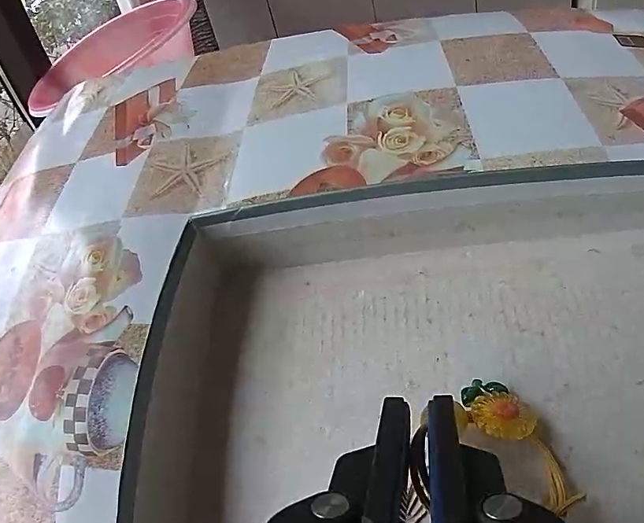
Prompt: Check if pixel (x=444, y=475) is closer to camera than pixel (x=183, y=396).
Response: yes

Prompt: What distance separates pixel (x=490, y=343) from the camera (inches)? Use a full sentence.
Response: Relative to the camera, pixel (x=490, y=343) sits at a depth of 6.1 inches.

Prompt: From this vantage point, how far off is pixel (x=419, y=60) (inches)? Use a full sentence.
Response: Pixel (x=419, y=60) is at a depth of 11.4 inches.

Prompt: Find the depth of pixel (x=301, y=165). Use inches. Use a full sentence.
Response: Along the camera's viewing axis, pixel (x=301, y=165) is 9.7 inches out.

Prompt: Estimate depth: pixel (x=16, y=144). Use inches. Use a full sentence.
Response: The camera sees pixel (x=16, y=144) at a depth of 36.5 inches.

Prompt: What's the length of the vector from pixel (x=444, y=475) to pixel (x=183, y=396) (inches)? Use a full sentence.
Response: A string stretched from pixel (x=444, y=475) to pixel (x=183, y=396) would measure 4.1 inches.

